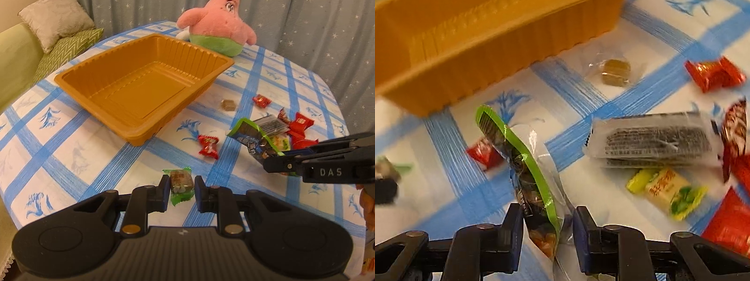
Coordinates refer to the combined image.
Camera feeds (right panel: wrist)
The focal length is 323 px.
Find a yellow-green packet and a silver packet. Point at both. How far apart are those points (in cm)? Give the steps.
Yellow-green packet: pixel (667, 192), depth: about 18.1 cm
Silver packet: pixel (654, 144), depth: about 18.7 cm
Offset in the image plane: about 3.0 cm
Depth offset = 18.7 - 18.1 = 0.6 cm
Distance = sqrt(offset in the image plane^2 + depth offset^2) = sqrt(3.0^2 + 0.6^2) = 3.1 cm
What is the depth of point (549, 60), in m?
0.29
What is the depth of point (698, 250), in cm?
8.0
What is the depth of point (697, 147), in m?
0.18
